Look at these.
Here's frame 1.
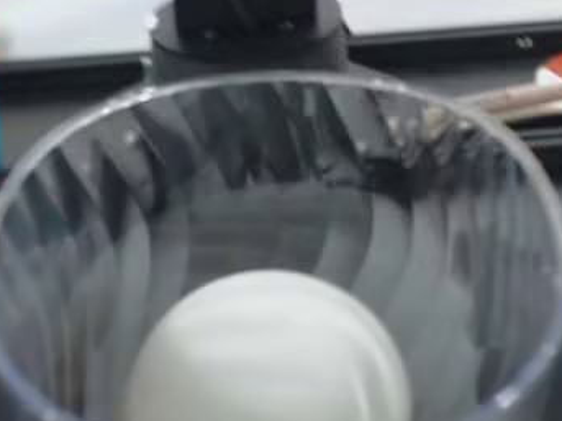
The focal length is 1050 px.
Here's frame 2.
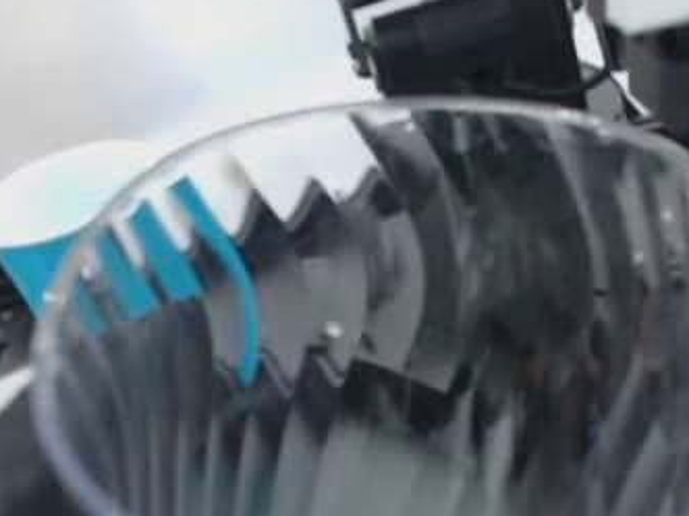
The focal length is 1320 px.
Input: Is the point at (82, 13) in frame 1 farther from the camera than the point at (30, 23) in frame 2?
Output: Yes
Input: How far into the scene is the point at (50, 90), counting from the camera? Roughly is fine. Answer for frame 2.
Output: 81 cm
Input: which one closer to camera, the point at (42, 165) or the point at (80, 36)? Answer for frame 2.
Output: The point at (42, 165)
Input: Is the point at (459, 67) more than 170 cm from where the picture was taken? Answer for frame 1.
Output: No
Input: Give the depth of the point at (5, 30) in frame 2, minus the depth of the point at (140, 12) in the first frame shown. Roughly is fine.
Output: -14 cm
